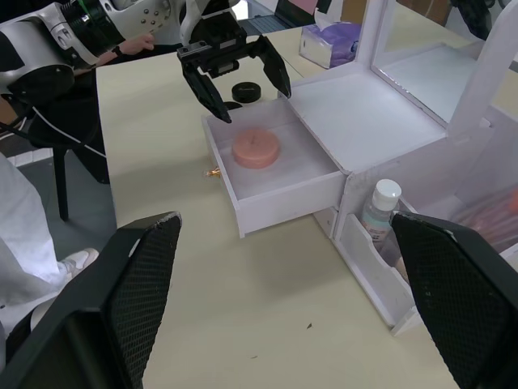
With image x growing to the right, if the target is the white cap at <387, 192> and the gripper is at the round pink compact, is the error (target x minus gripper x) negative or positive?

Positive

In a mirror-image copy of this picture, where would the round pink compact be relative to the white cap at <387, 192>: right or left?

Right

If both were moved onto an empty tray, which would take up less of its surface, the round pink compact or the white cap at <387, 192>?

The white cap

